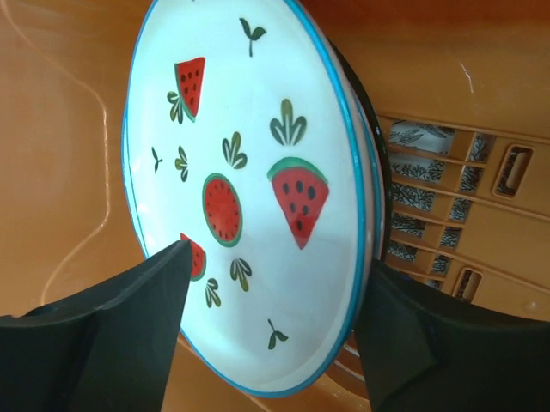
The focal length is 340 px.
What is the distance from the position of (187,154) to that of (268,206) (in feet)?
0.239

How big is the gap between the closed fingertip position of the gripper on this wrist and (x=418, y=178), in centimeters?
9.3

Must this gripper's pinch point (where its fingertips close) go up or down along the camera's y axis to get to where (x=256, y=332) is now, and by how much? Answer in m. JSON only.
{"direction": "down", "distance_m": 0.042}

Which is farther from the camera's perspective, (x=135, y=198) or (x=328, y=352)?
(x=135, y=198)

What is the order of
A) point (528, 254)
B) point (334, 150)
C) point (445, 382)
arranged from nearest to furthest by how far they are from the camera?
point (445, 382) → point (334, 150) → point (528, 254)

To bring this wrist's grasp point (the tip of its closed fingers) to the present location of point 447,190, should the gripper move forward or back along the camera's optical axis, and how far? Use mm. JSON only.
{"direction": "forward", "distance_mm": 19}

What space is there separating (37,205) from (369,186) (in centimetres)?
25.7

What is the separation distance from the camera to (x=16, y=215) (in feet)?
0.802

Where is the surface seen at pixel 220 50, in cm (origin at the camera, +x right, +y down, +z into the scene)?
(-2.0, -6.6, 13.9)

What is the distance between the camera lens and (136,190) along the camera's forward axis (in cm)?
25.0

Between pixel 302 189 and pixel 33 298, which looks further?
pixel 33 298

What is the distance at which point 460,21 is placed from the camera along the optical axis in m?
0.143

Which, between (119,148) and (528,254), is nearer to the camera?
(528,254)

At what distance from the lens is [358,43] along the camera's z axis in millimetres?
179

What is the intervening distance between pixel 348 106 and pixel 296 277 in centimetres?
6.9

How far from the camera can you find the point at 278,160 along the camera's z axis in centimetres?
12.7

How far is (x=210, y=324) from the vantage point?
0.196 metres

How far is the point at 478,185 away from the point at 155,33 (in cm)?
17.9

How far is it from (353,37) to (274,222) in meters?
0.113

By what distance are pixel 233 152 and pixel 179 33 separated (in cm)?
6.4

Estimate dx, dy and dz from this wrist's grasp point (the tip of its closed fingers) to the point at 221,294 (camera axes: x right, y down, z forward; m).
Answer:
(-0.024, 0.029, 0.036)

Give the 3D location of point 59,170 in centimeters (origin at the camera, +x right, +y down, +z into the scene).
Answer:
(-16.2, -3.0, 25.9)

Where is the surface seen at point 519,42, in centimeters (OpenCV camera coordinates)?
(10.4, -6.9, 13.8)

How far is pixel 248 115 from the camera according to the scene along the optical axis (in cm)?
13.6

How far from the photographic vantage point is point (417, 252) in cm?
18.5

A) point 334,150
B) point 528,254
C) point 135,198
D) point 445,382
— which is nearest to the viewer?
point 445,382

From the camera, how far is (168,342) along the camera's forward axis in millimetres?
121
